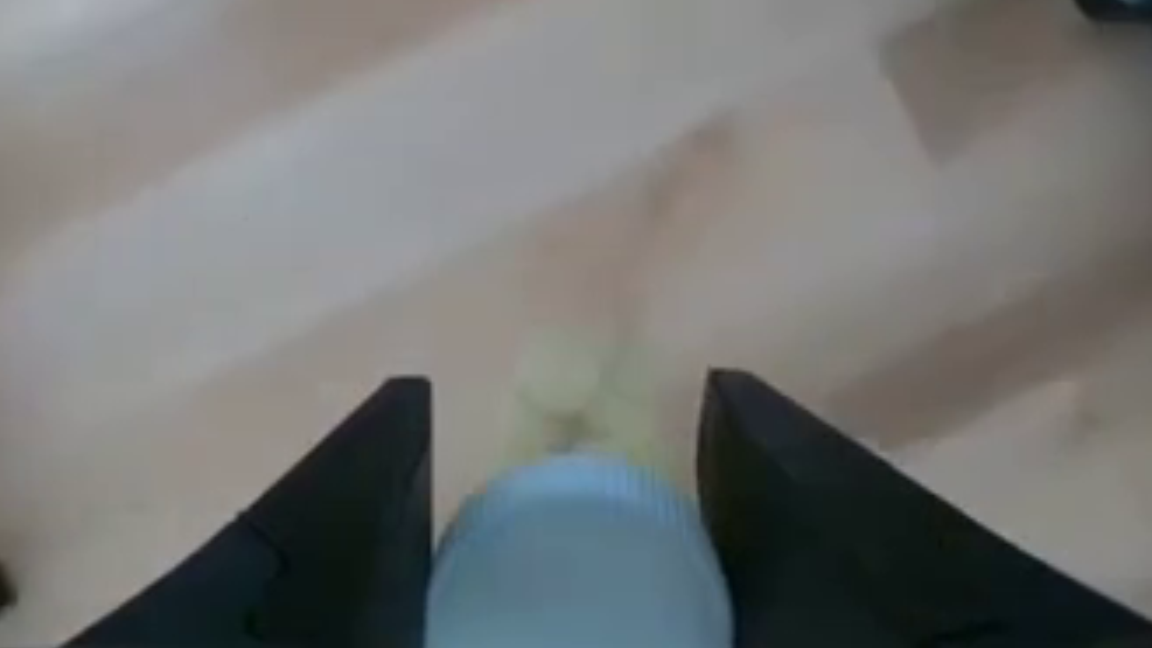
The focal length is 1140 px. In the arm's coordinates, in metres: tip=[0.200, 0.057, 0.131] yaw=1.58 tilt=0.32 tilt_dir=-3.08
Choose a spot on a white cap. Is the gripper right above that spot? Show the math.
White cap: at (579, 614)
Going straight down, the gripper lands at: (550, 428)
Error right in the image ≈ 0.001 m
Error up in the image ≈ -0.010 m
Image right, in the arm's axes = (cos(yaw), sin(yaw)) = (cos(1.58), sin(1.58)) = (-0.009, 1.000)
Image up, in the arm's axes = (-sin(yaw), cos(yaw)) = (-1.000, -0.009)
Move = error right × image right + error up × image up = 0.001 × (-0.009, 1.000) + (-0.010) × (-1.000, -0.009) = (0.010, 0.001) m
New position = tip + move = (0.200, 0.057) + (0.010, 0.001) = (0.210, 0.058) m
Distance to move = √(0.010² + 0.001²) = 0.010 m
Lined up (within 0.02 m)? 0.010 < 0.02, so yes
